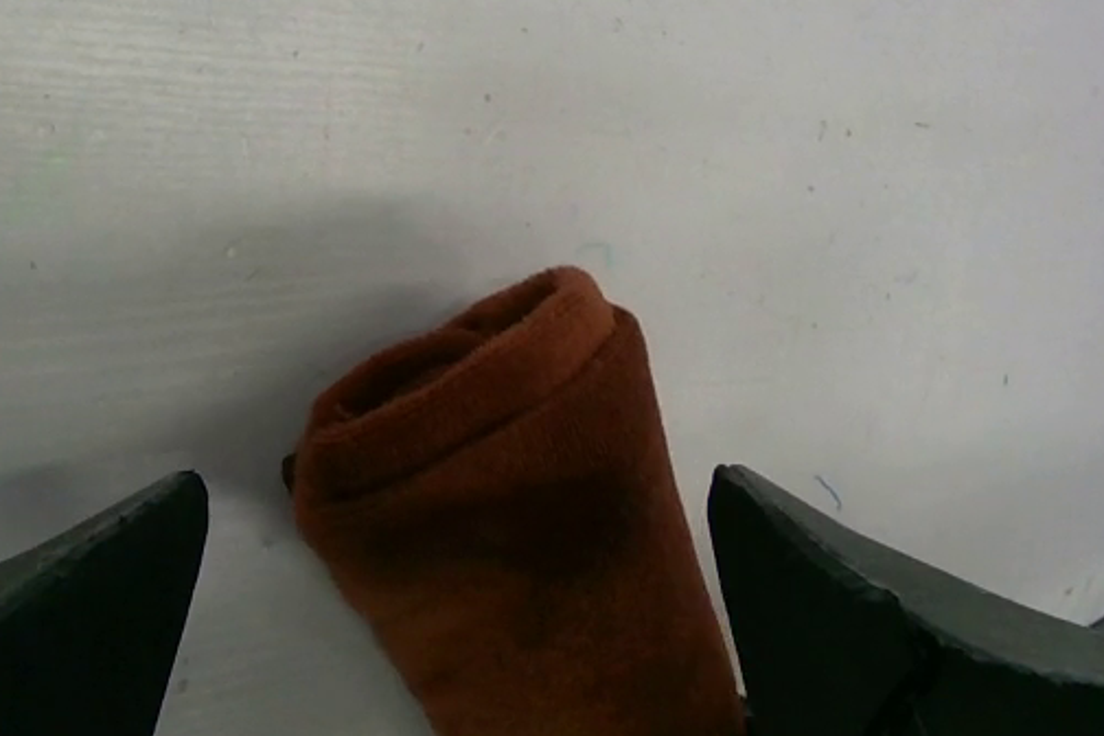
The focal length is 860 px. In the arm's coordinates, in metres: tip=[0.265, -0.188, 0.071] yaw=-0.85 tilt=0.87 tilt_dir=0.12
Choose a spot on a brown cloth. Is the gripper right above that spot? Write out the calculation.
Brown cloth: pixel (489, 507)
Spot straight below the gripper: (423, 459)
Offset right in the image: about 0.013 m
Offset up in the image: about -0.010 m
Image right, in the arm's axes = (cos(yaw), sin(yaw)) = (cos(-0.85), sin(-0.85)) = (0.660, -0.751)
Image up, in the arm's axes = (-sin(yaw), cos(yaw)) = (0.751, 0.660)
Move = offset right * image right + offset up * image up = 0.013 * (0.660, -0.751) + (-0.010) * (0.751, 0.660) = (0.001, -0.016) m
Goal = tip + move = (0.265, -0.188) + (0.001, -0.016) = (0.266, -0.204) m
Distance to move = sqrt(0.001^2 + (-0.016)^2) = 0.016 m
Lined up (within 0.02 m)? 0.016 < 0.02, so yes
